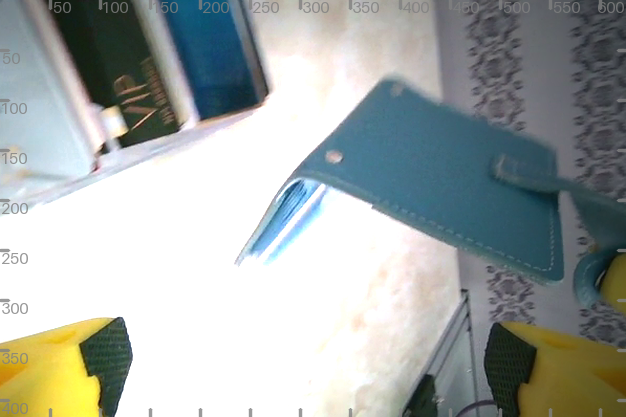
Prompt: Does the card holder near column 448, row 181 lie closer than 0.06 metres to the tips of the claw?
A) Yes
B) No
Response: B

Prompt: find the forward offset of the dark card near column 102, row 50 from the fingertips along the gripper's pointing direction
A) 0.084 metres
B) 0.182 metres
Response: A

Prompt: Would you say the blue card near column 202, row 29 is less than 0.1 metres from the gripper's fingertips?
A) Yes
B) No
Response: B

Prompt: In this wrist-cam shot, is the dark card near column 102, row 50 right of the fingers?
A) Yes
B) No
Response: B

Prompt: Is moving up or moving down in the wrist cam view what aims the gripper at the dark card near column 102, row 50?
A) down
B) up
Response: B

